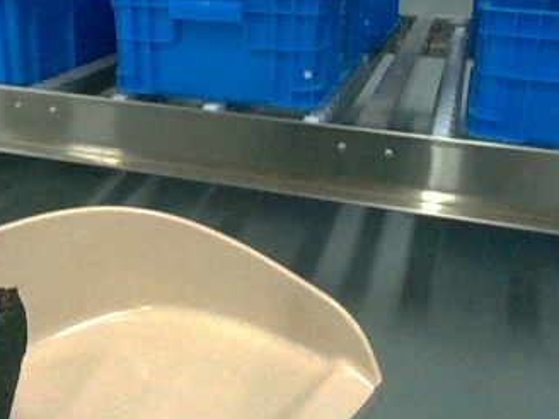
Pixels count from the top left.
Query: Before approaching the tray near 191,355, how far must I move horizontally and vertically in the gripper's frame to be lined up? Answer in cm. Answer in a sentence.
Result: The in-plane displacement from the gripper axis to the tray near 191,355 amounts to 3.2 centimeters left and 17.0 centimeters down.
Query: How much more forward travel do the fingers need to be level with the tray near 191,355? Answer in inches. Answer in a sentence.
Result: Along the gripper's pointing direction, the tray near 191,355 lies ahead of the fingertips by 6.2 inches.
